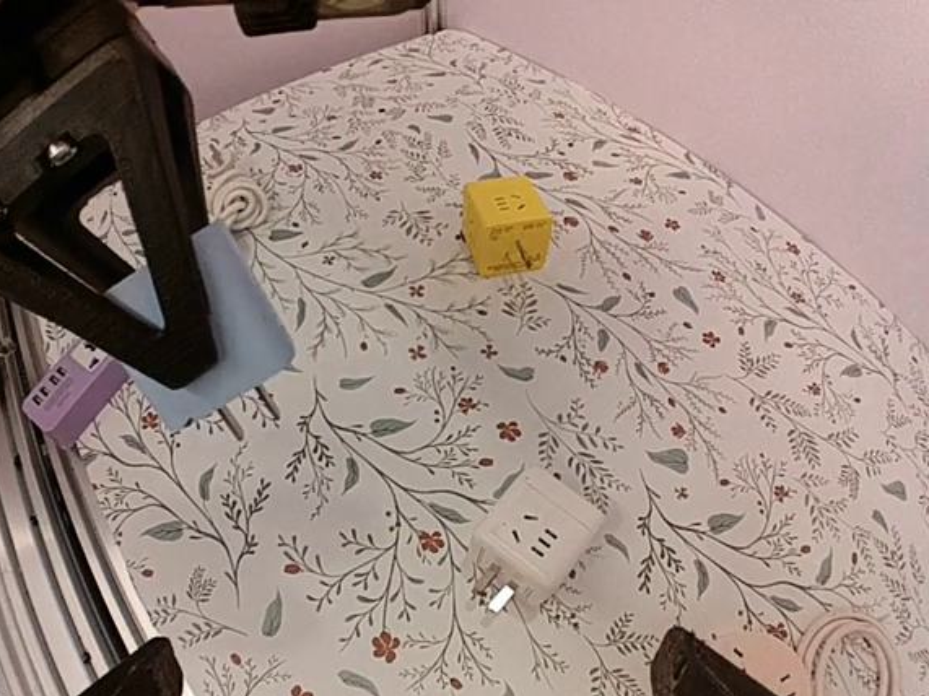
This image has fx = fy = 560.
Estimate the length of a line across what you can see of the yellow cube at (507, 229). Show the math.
Actual span ~ 8.2 cm
Edge pixels: (500, 177), (514, 272)
Span in pixels = sqrt((514 - 500)**2 + (272 - 177)**2) = 96 px
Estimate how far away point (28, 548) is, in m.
0.345
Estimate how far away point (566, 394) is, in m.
0.400
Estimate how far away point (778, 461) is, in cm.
36.2
